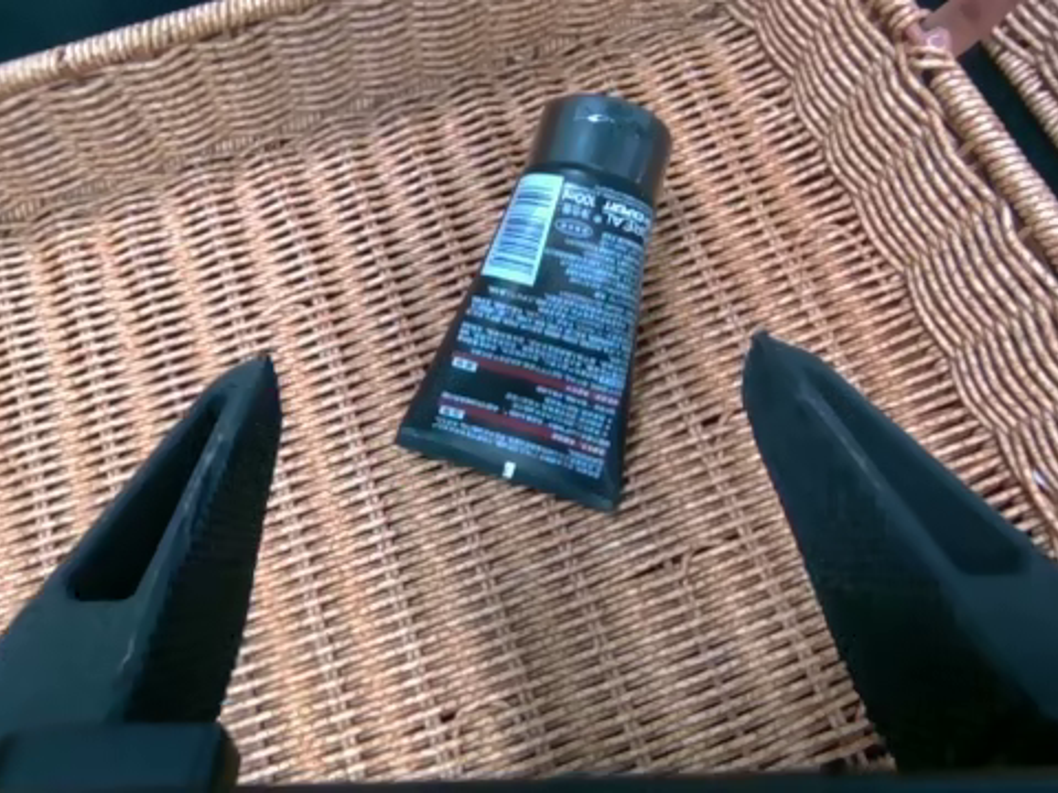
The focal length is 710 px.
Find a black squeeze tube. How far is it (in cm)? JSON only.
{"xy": [519, 408], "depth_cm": 23.5}
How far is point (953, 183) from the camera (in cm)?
22.7
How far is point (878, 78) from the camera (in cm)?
24.3
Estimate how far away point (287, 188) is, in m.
0.289
